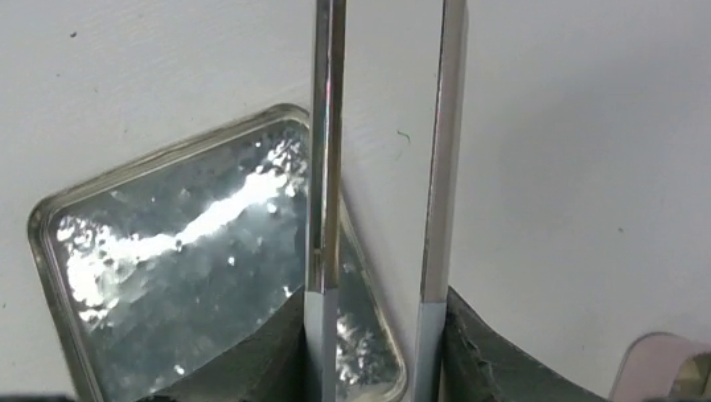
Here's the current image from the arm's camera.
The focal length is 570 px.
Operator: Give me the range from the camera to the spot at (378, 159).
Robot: The spot at (378, 159) sits about 340 mm away.
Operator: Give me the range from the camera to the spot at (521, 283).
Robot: The spot at (521, 283) sits about 324 mm away.
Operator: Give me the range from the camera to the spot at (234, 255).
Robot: The spot at (234, 255) sits about 339 mm away.
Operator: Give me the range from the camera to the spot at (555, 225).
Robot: The spot at (555, 225) sits about 325 mm away.
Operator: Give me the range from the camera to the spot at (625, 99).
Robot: The spot at (625, 99) sits about 329 mm away.
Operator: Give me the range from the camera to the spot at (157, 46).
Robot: The spot at (157, 46) sits about 361 mm away.
